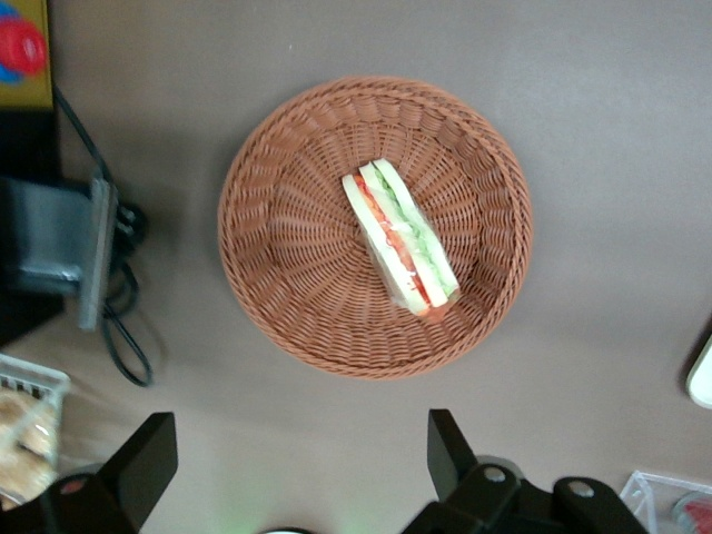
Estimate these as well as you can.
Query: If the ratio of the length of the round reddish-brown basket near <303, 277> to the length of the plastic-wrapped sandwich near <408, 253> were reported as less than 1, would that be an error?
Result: yes
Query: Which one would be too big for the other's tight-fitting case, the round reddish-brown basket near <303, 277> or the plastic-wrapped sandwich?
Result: the round reddish-brown basket
